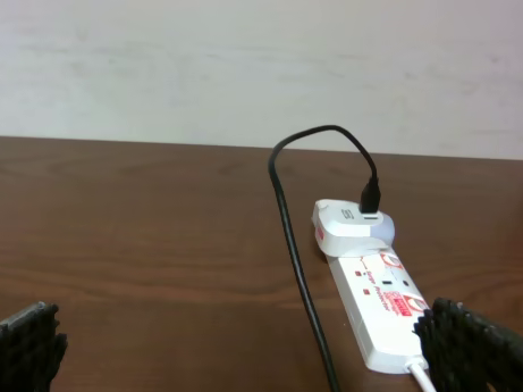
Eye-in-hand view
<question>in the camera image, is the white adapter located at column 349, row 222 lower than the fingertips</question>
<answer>No.</answer>
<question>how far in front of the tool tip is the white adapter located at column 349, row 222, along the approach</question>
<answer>231 mm.</answer>
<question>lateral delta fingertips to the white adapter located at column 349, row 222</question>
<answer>Right by 107 mm.</answer>
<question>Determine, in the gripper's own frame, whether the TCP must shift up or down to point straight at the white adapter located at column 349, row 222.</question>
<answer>Down.</answer>
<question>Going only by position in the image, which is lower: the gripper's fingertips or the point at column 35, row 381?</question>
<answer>The point at column 35, row 381.</answer>
